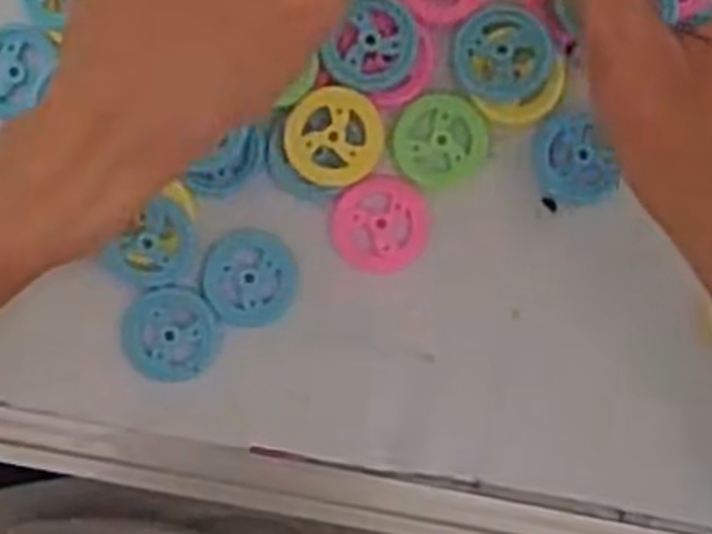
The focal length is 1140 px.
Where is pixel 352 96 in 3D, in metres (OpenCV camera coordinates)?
(-0.002, -0.052, 0.354)

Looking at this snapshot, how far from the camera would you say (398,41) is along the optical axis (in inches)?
13.97

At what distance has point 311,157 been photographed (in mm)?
354

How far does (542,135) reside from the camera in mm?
364

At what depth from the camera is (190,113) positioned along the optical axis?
261 millimetres

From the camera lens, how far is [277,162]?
356 mm

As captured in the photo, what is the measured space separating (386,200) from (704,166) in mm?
109

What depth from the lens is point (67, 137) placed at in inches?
10.40

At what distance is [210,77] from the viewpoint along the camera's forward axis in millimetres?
259

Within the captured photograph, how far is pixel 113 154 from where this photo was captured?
263 millimetres

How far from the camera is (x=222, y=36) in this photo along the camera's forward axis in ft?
0.845

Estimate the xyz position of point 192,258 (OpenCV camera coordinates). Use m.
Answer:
(-0.052, -0.003, 0.357)

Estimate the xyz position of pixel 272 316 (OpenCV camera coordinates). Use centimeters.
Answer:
(-2.7, 1.6, 36.2)

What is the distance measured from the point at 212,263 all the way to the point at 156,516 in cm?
15.5
